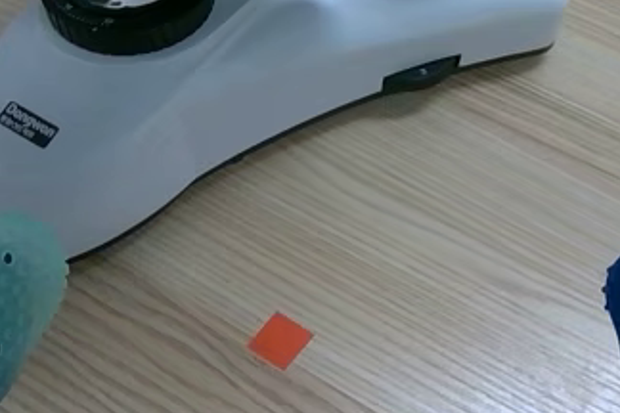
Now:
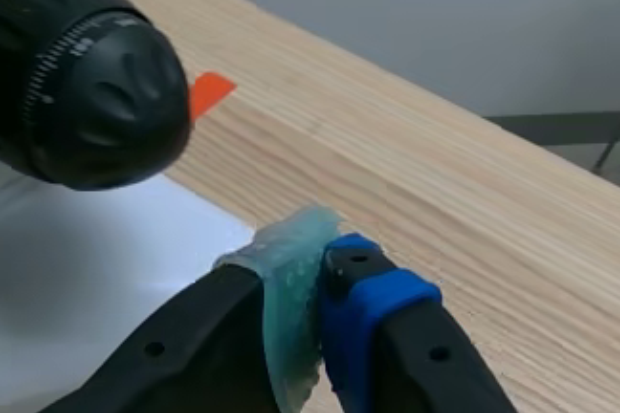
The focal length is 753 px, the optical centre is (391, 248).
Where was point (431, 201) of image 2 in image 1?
out of view
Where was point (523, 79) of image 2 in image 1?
out of view
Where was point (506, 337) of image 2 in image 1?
out of view
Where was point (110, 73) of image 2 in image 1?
out of view
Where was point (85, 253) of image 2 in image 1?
out of view
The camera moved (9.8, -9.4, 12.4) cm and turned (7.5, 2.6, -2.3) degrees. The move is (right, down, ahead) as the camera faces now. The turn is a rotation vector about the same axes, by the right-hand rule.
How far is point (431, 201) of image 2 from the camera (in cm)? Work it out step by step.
Match in image 1: out of view, so can't triangulate
Estimated depth ≈ 35.8 cm
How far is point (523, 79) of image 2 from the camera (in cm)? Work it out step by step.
Match in image 1: out of view, so can't triangulate
Estimated depth ≈ 131.7 cm
